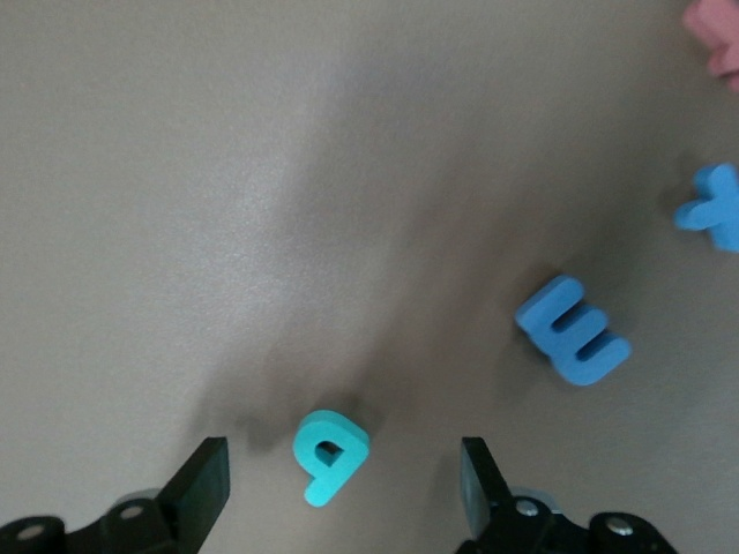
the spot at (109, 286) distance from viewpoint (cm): 15.8
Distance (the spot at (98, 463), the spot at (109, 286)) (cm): 6.9
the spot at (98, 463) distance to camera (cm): 16.9
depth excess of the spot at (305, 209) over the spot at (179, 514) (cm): 3.8
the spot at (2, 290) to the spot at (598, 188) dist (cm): 21.3
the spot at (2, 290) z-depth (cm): 15.9
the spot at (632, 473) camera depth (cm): 16.8
